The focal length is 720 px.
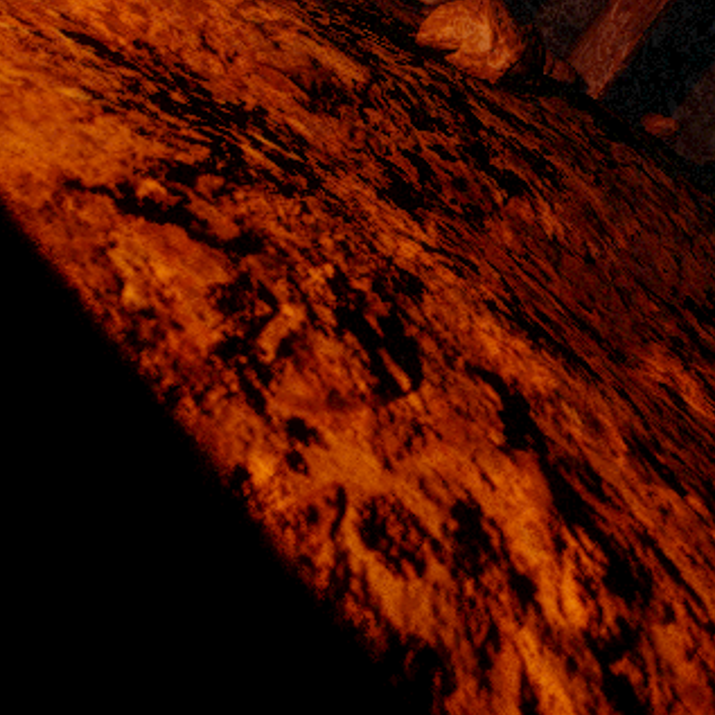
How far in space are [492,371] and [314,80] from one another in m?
0.83

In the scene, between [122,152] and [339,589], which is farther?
[122,152]

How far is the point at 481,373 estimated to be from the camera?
26.3 inches

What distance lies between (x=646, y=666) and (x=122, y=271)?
0.42 m

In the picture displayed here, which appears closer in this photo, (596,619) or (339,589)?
(339,589)

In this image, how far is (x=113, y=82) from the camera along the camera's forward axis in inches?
33.7

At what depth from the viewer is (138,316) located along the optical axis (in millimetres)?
483

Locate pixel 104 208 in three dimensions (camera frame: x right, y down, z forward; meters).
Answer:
(-0.19, -0.12, 0.56)

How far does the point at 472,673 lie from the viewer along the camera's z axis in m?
0.39

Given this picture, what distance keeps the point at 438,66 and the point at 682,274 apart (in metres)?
0.76

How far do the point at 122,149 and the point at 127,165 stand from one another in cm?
3

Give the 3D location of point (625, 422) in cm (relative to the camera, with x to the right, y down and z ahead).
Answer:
(30, 7, 80)

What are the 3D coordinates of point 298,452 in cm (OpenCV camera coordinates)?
(-3, 5, 46)

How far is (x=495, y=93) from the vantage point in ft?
5.64

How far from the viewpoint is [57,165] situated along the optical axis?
23.0 inches

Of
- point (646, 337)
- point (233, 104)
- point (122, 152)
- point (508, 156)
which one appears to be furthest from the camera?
point (508, 156)

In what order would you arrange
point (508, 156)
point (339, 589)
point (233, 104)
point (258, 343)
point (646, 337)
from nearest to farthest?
point (339, 589) → point (258, 343) → point (233, 104) → point (646, 337) → point (508, 156)

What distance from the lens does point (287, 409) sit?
0.49m

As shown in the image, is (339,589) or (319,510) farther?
(319,510)

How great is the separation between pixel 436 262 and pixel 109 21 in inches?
27.1

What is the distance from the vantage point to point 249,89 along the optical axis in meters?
1.13

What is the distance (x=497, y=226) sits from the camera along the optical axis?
48.8 inches

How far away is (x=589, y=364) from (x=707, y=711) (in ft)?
1.60
